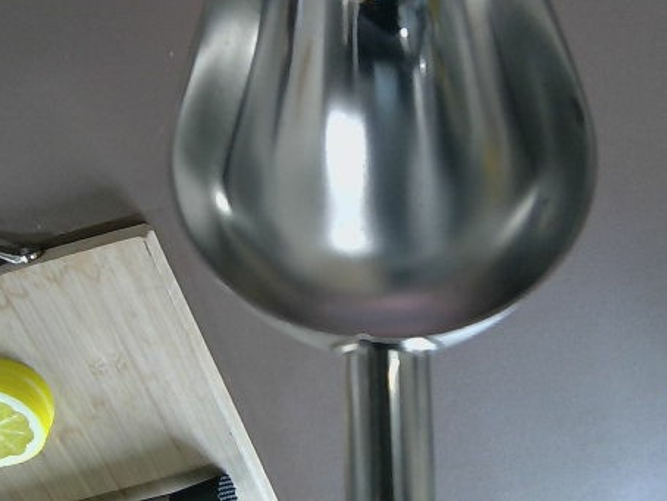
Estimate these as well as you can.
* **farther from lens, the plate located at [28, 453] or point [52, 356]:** plate not found
* **scoop visible:** yes
* **depth of the cylindrical handle:** 11 cm
* **pixel of the wooden cutting board:** [124, 360]
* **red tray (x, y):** no red tray visible
